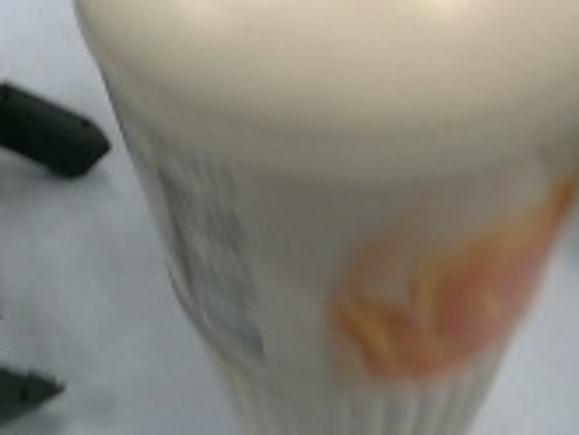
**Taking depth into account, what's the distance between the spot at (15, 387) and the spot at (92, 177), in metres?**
Approximately 0.086 metres.

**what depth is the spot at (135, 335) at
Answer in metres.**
About 0.232 metres.

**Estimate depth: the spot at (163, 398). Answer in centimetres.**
Its depth is about 22.1 centimetres.

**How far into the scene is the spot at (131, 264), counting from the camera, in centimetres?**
Roughly 24.4 centimetres.

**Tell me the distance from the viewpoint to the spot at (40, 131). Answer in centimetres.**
About 24.1 centimetres.

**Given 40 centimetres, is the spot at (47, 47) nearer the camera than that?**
yes

